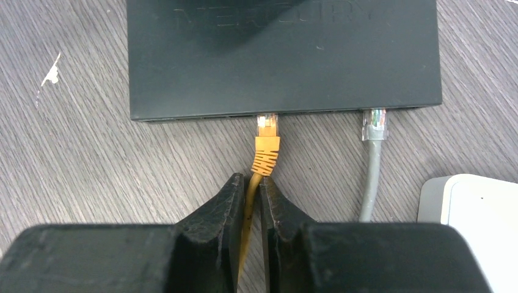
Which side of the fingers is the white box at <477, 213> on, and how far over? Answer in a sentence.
To be in line with the white box at <477, 213>, the fingertips should slide 109 mm right.
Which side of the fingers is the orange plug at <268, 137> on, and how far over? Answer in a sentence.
To be in line with the orange plug at <268, 137>, the fingertips should slide 10 mm right.
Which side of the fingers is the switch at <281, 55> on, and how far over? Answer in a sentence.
To be in line with the switch at <281, 55>, the fingertips should slide 16 mm right.
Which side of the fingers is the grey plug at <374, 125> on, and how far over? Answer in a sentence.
To be in line with the grey plug at <374, 125>, the fingertips should slide 70 mm right.
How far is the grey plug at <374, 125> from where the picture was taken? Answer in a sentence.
Relative to the camera, the grey plug at <374, 125> sits at a depth of 149 mm.
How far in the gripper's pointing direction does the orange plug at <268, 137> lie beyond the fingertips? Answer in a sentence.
The axial distance from the jaws to the orange plug at <268, 137> is 11 mm.
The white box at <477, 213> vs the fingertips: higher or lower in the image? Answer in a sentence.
The white box at <477, 213> is lower in the image.
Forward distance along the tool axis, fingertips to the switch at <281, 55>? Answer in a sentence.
The switch at <281, 55> lies ahead of the gripper tips, along the gripper axis, by 41 mm.
